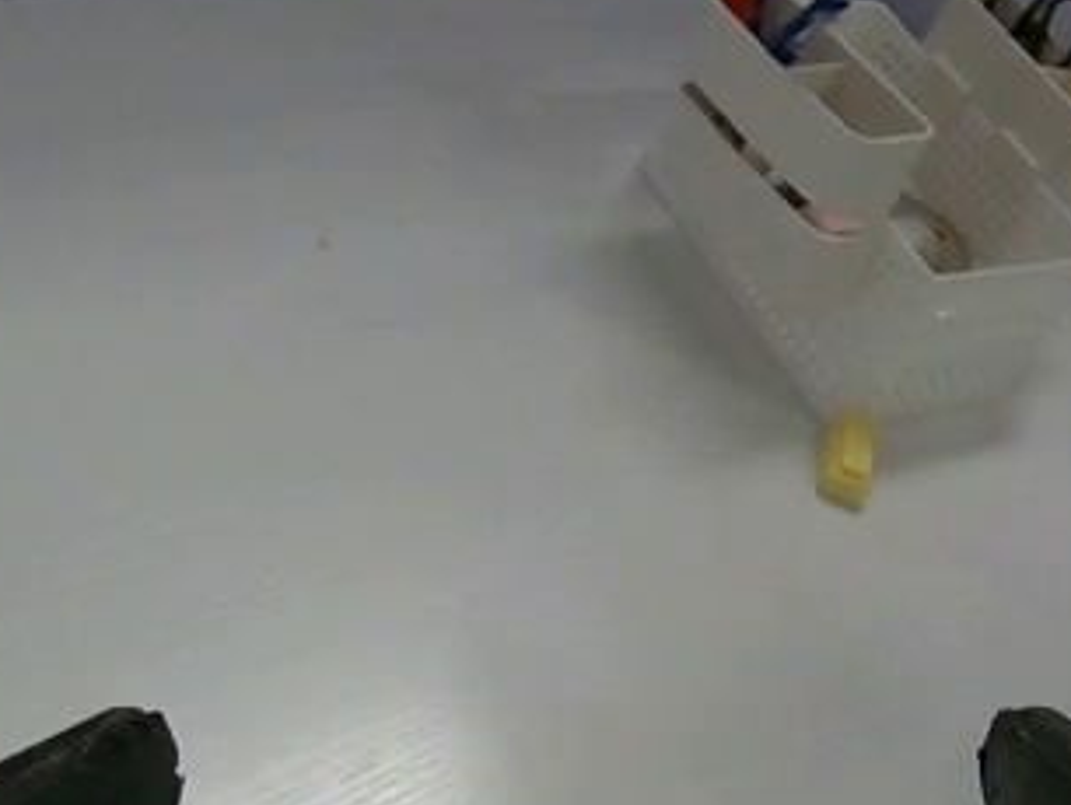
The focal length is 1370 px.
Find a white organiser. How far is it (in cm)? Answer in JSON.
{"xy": [873, 124], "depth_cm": 58.5}
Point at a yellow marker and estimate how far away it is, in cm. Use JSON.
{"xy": [848, 442], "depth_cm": 63.3}
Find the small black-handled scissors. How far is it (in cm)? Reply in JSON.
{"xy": [1027, 22], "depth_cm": 68.7}
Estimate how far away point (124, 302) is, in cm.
54.8
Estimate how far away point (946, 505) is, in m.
0.653
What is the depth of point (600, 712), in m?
0.511
